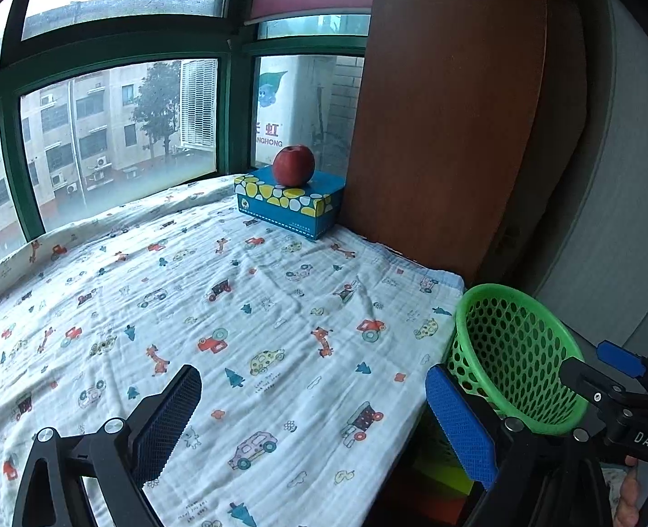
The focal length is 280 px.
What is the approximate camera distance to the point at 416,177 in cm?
45.5

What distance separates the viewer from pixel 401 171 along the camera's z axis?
18.39 inches

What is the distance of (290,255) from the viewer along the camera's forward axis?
50.6 cm

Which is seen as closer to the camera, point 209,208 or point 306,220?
point 306,220

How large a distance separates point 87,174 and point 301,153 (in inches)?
20.50

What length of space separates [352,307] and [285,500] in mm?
276

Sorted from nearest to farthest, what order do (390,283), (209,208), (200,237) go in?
(390,283) < (200,237) < (209,208)

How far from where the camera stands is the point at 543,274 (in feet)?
1.889

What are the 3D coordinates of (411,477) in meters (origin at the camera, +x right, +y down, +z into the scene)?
(0.167, 0.383, 0.381)

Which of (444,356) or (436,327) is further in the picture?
(436,327)

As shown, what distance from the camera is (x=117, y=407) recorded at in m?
0.226

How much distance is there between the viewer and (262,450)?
0.226 meters

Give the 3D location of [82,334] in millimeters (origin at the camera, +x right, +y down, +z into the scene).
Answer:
(-363, 97, 293)

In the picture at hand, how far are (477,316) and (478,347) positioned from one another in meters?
0.091

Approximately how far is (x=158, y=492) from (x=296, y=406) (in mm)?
179

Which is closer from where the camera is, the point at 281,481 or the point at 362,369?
the point at 281,481

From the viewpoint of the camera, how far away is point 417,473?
367 mm

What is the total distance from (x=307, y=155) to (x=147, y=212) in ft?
1.327

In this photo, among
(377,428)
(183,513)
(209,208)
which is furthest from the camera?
(209,208)

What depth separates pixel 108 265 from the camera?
0.422m

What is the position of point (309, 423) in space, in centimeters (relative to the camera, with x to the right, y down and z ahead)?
(-1.4, 16.4, 25.4)

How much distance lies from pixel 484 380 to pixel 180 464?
0.331m

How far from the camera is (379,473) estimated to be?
0.669 ft
